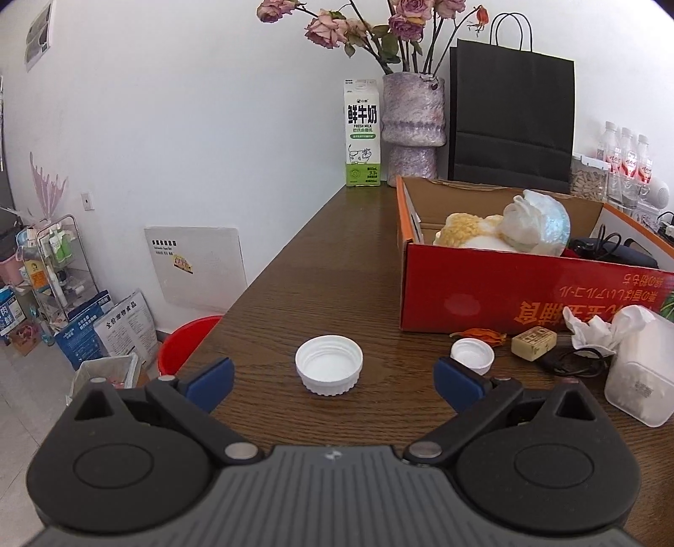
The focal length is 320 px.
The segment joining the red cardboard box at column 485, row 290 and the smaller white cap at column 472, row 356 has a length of 4.4 centimetres.
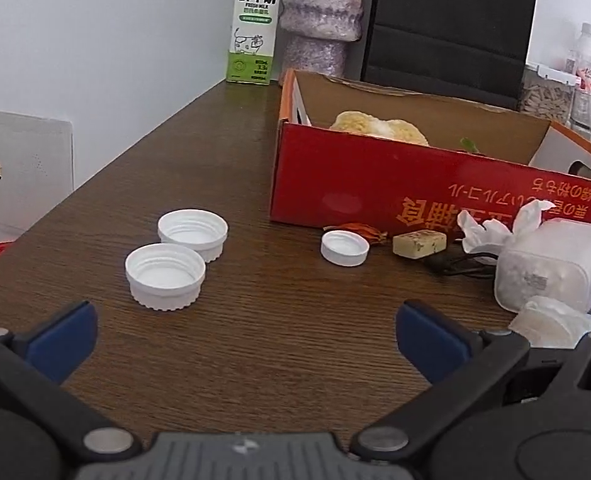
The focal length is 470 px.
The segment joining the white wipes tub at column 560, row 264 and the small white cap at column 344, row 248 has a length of 13.4 centimetres.
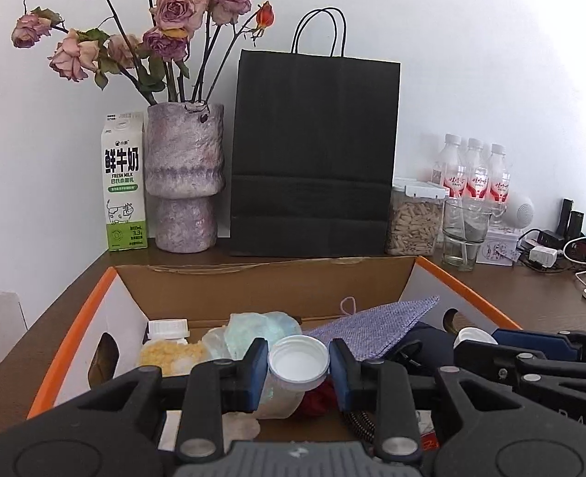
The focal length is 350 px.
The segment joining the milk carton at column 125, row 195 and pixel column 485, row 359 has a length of 54.5 centimetres.
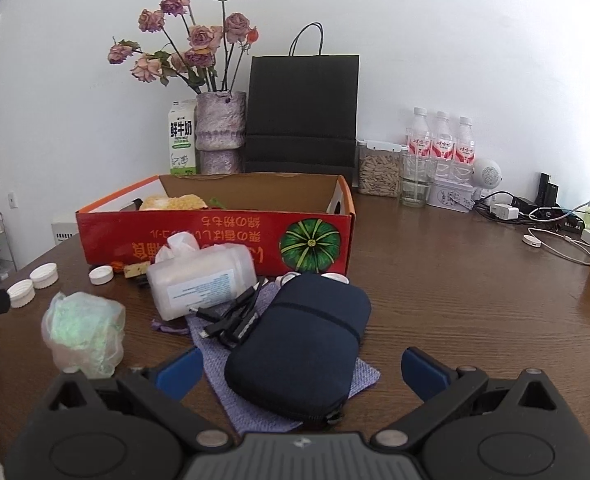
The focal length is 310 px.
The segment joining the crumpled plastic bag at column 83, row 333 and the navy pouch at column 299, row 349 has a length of 13.5 centimetres.
